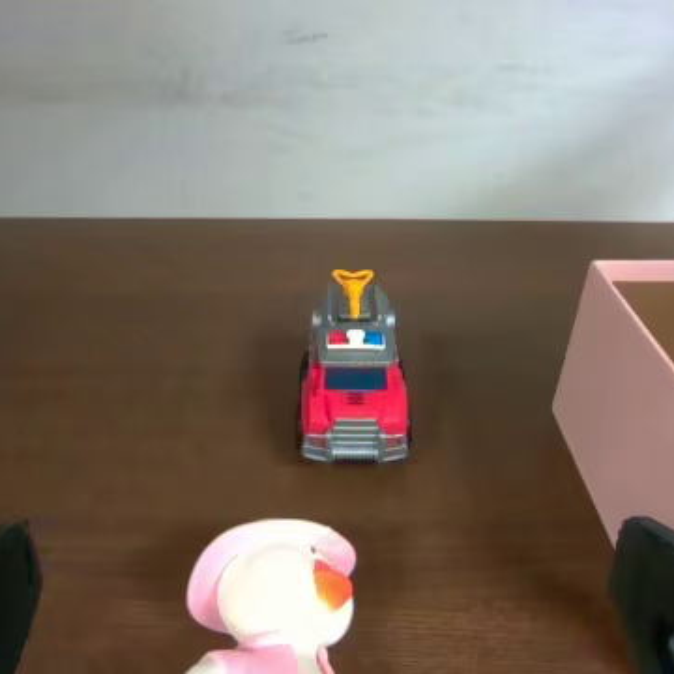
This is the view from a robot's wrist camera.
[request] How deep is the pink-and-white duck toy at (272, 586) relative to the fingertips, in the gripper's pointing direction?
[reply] Around 0.094 m.
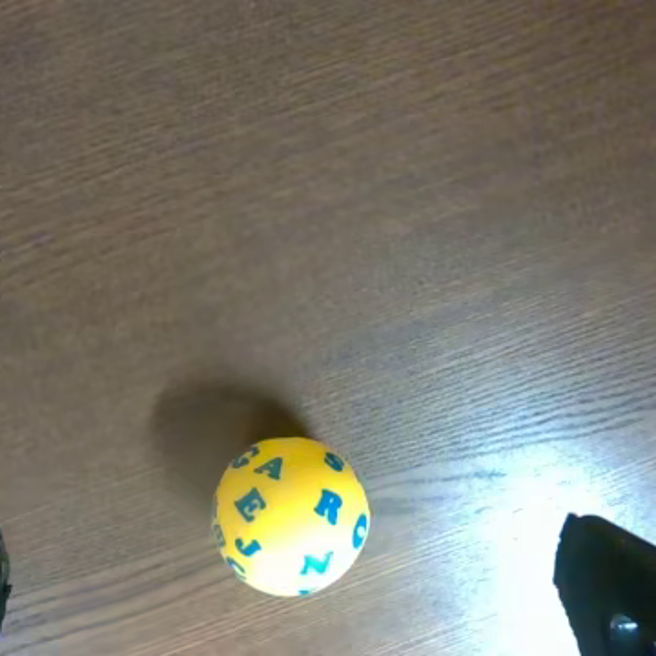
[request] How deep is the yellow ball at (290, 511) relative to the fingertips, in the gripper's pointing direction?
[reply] Around 0.105 m.
